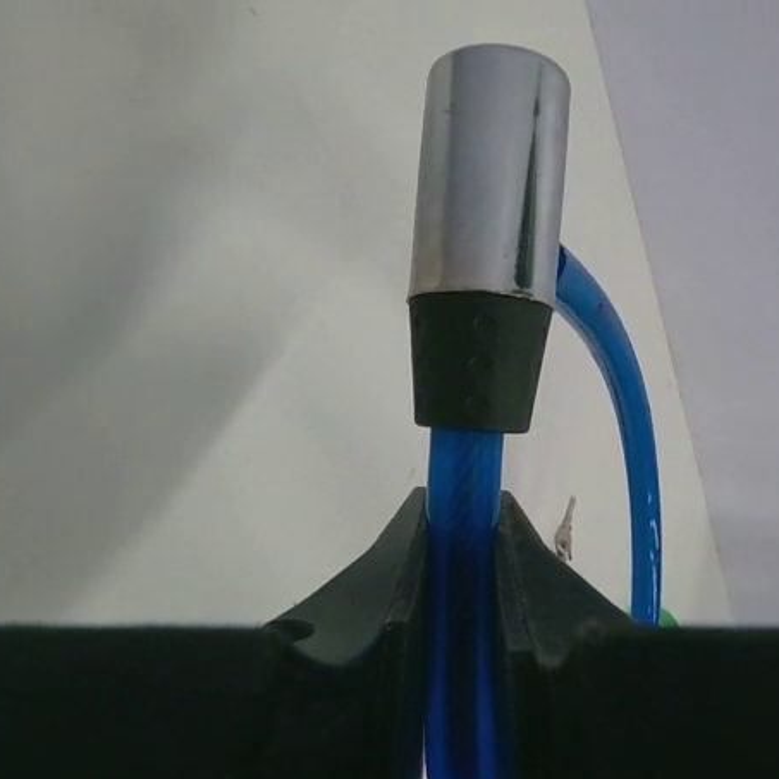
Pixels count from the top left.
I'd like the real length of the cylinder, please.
Approximately 0.038 m.
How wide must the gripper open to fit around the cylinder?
Approximately 0.023 m.
